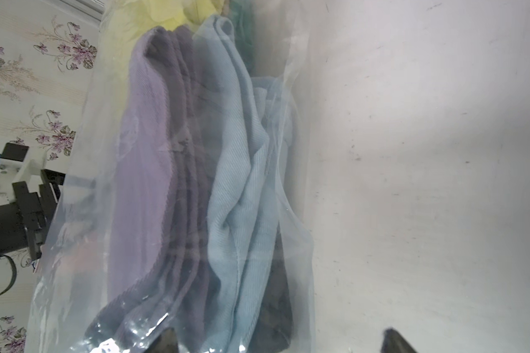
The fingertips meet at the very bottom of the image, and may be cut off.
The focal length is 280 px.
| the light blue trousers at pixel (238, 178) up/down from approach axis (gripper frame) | up 0.2 in |
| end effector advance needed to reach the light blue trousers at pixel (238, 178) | 4.3 in |
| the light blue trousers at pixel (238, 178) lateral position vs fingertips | left 1.0 in |
